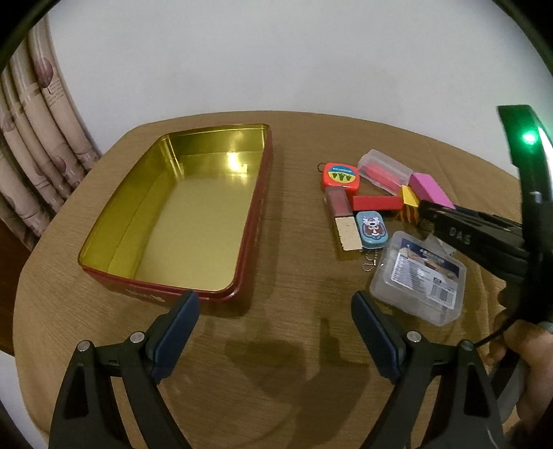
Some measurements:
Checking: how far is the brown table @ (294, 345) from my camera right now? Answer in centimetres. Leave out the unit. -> 16.6
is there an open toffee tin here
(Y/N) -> Y
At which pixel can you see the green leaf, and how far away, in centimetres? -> not in this picture
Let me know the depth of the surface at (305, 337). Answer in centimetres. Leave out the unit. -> 17.0
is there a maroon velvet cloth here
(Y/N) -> N
